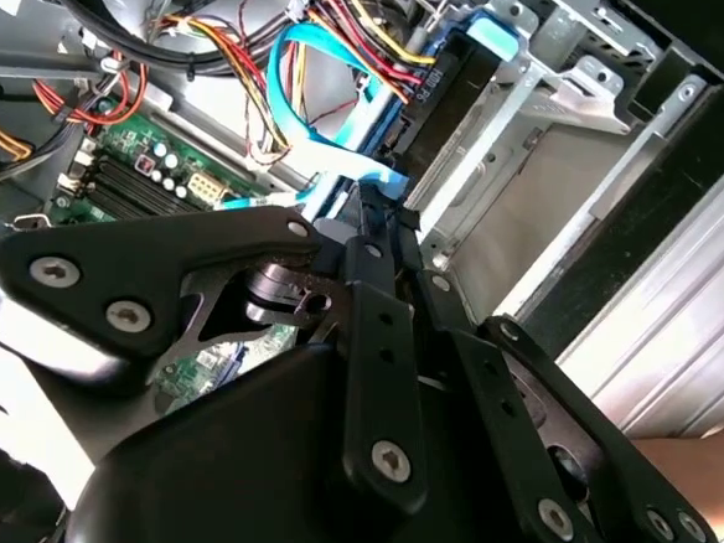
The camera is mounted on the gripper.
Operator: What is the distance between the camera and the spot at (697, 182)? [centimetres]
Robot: Somewhere near 15.6 cm.
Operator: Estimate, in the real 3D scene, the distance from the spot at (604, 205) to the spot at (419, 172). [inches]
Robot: Around 2.5 in, point to point.
